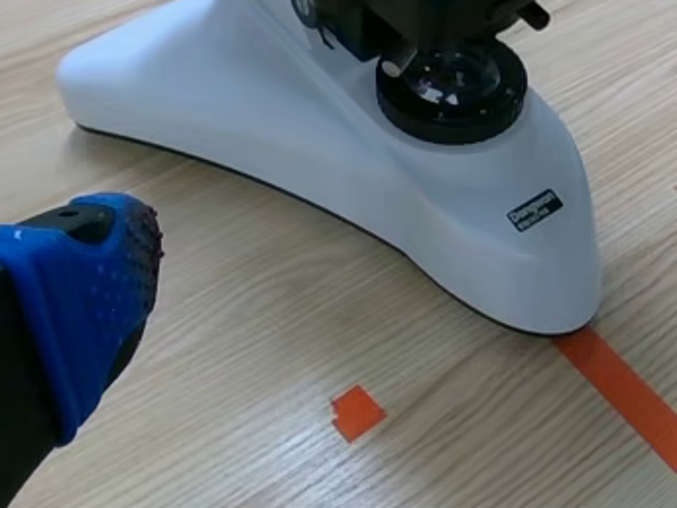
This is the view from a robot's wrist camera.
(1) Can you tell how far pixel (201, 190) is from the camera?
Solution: 410 mm
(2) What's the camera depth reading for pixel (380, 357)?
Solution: 345 mm
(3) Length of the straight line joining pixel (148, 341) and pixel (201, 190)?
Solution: 91 mm
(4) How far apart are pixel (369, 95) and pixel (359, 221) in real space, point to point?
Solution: 61 mm
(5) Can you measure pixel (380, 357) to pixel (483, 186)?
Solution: 89 mm
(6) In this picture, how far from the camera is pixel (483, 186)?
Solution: 318 mm
